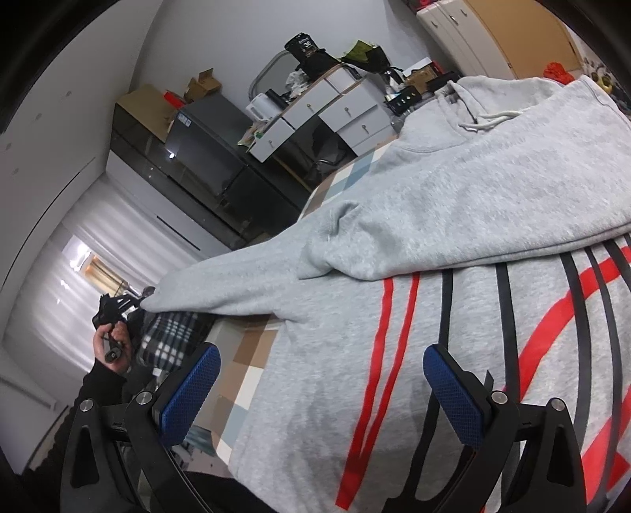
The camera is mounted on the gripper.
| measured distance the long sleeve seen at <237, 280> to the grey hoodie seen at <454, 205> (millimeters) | 306 |
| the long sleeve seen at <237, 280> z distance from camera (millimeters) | 351 |
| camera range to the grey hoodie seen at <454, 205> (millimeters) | 212 |
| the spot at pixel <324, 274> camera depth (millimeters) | 312 |
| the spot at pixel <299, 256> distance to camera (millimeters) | 349 |
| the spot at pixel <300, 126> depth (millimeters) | 1291 |
